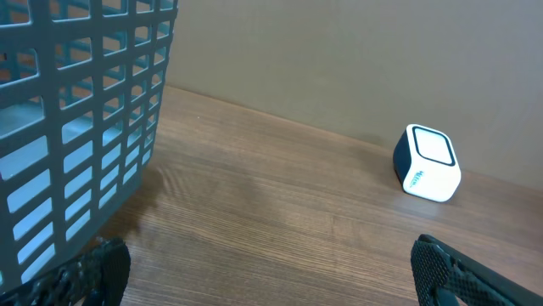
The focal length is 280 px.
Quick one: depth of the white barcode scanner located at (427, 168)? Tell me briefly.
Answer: 0.455 metres from the camera.
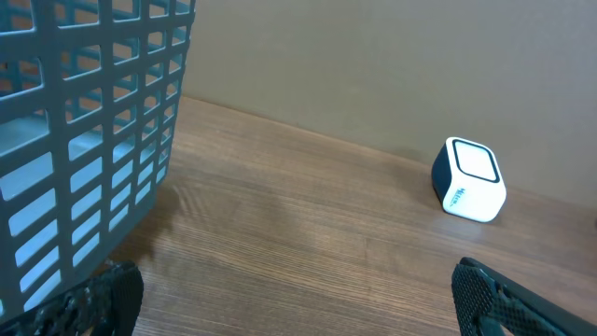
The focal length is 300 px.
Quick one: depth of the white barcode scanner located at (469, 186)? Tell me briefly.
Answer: 0.456 metres from the camera.
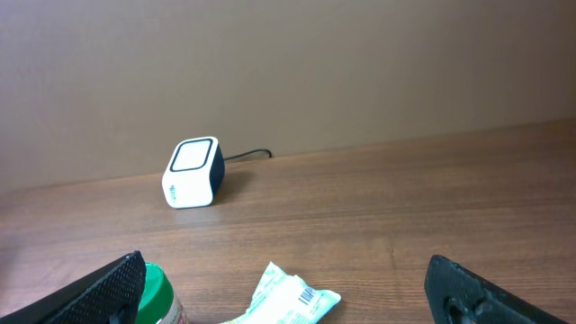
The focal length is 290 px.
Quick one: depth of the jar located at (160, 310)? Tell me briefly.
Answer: 0.231 metres from the camera.
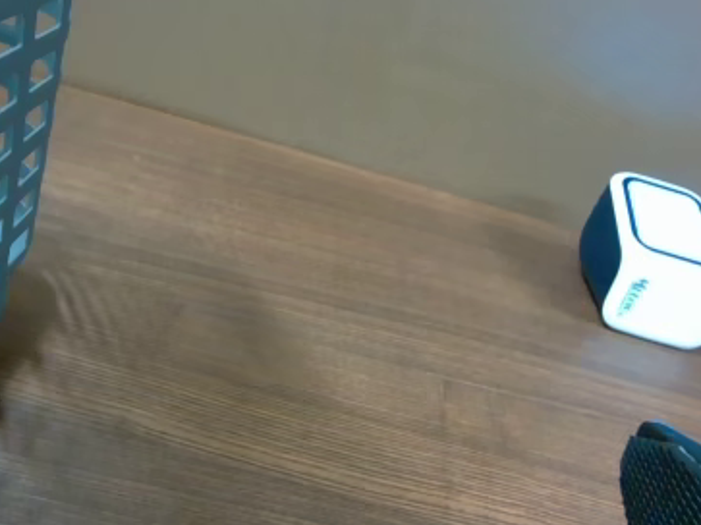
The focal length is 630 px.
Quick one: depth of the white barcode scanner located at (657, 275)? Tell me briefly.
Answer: 0.455 metres from the camera.
